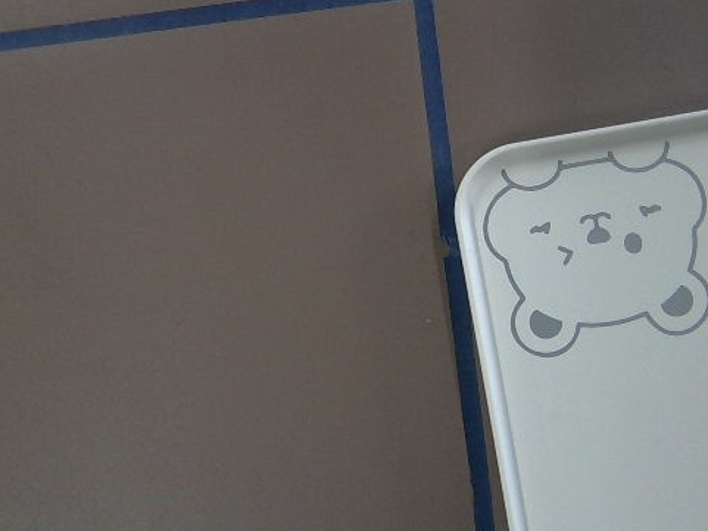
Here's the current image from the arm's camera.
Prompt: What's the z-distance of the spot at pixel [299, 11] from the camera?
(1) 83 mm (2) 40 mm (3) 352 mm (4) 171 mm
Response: (3) 352 mm

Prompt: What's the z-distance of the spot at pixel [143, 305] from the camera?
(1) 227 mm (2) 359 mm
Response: (2) 359 mm

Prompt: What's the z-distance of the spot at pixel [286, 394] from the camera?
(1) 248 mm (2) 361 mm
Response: (2) 361 mm

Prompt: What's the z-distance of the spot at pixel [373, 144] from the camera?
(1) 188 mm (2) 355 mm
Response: (2) 355 mm

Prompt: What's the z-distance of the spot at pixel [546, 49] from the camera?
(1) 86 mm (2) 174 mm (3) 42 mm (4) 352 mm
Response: (4) 352 mm

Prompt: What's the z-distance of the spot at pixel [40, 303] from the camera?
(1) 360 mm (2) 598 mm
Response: (1) 360 mm

